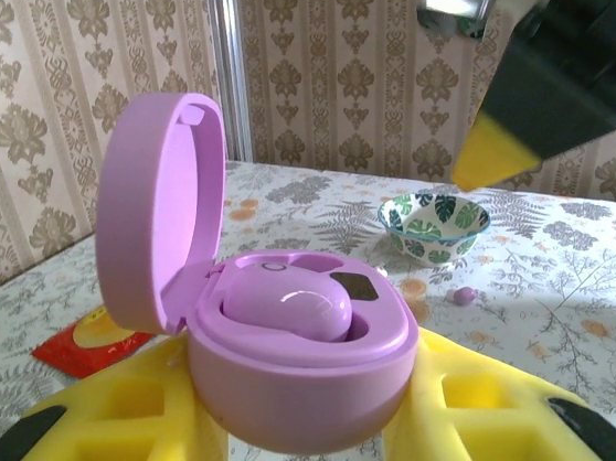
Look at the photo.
> I'm curious, is the leaf-patterned bowl near <434, 228> wider than 8.3 inches?
No
> Could you check if the purple charging case near <289, 394> is to the left or right of the leaf-patterned bowl near <434, 228> in this image?
Left
> Camera-relative depth: does the leaf-patterned bowl near <434, 228> move closer or farther to get to the purple charging case near <289, 394>?
Closer
